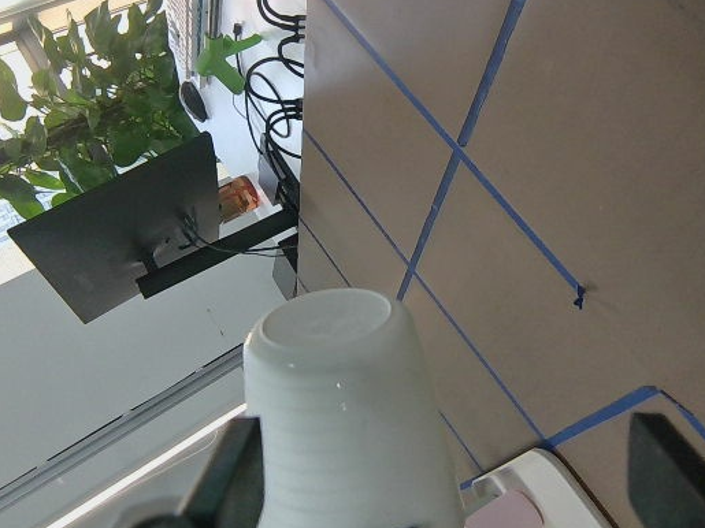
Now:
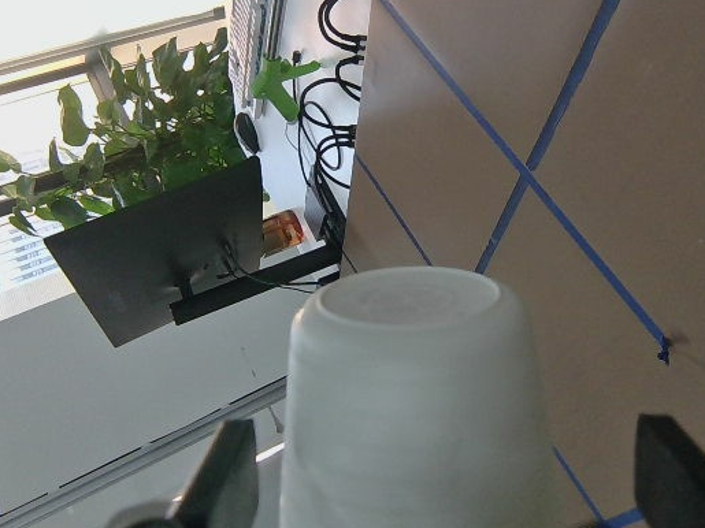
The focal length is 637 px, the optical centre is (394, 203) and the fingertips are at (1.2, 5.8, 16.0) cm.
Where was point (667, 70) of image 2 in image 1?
[564, 68]
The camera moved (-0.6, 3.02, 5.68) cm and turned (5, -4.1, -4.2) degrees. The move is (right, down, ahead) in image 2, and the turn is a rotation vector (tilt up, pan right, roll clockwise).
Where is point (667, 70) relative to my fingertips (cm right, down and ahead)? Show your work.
Match in image 1: (564, 68)
Lens distortion: small
With the camera's turn undone = (564, 68) rotated by (-5, 4.1, 4.2) degrees = (619, 137)
Disparity in y = 137 - 70 = 67 px
Pixels from centre = 137 - 203 = -66 px
Depth = (focal length * move down - pixels from centre * move ahead) / disparity = (637 * 3.02 - (-66) * 5.68) / 67 = (1923.74 - (-374.88)) / 67 = 2298.62 / 67 = 34.3 cm
Right of the camera = (x - centre x) * depth / focal length = (667 - 394) * 34.3 / 637 = 14.7 cm
Down from the camera = (y - centre y) * depth / focal length = (70 - 203) * 34.3 / 637 = -7.2 cm
Offset = (right, down, depth) - fingertips = (14.7, -7.2, 34.3) - (1.2, 5.8, 16.0) = (13.5, -13.0, 18.3) cm
If I closed now, would that point be between the fingertips? no
